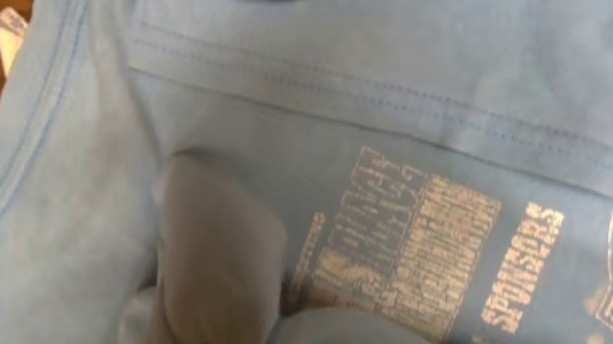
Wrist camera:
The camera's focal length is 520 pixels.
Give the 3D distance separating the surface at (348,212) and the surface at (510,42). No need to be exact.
Around 3 inches

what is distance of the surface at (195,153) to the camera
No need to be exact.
Around 7 inches

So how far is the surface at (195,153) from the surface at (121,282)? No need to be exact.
Around 2 inches

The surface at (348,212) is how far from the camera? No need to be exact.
Around 7 inches

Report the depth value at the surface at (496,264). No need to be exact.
Around 7 inches

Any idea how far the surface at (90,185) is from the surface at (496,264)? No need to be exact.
Around 6 inches

